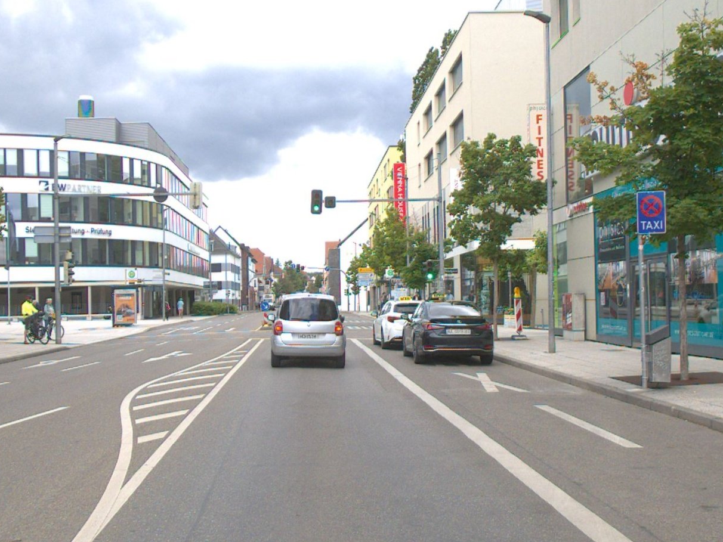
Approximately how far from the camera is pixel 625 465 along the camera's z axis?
8.77 meters

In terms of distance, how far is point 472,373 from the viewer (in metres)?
19.6

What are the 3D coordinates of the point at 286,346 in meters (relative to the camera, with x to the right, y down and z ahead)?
(-1.60, 1.53, 20.32)

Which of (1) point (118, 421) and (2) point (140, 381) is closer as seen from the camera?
(1) point (118, 421)

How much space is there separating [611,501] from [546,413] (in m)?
5.70

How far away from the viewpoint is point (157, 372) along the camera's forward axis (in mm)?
19352

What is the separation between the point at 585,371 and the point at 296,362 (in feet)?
22.3

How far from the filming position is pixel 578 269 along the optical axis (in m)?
30.6

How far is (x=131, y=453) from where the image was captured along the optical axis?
355 inches

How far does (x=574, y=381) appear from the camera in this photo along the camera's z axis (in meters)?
17.5

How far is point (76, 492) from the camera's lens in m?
7.20

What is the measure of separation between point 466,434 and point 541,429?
3.46 feet

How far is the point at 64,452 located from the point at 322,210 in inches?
1345

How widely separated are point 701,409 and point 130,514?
26.8 feet

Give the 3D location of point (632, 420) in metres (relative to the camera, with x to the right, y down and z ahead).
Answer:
(3.38, 1.78, 12.14)

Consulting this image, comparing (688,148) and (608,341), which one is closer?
(688,148)

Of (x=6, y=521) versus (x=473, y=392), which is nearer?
(x=6, y=521)

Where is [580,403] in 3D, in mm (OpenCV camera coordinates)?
(3182, 1842, 14084)

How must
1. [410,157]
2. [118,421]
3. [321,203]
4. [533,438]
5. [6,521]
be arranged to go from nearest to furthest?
[6,521], [533,438], [118,421], [321,203], [410,157]

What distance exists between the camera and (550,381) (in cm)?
1788

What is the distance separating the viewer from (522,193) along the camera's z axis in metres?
30.3

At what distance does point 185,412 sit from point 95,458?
11.3 feet

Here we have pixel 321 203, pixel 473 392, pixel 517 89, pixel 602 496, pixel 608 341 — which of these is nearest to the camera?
pixel 602 496
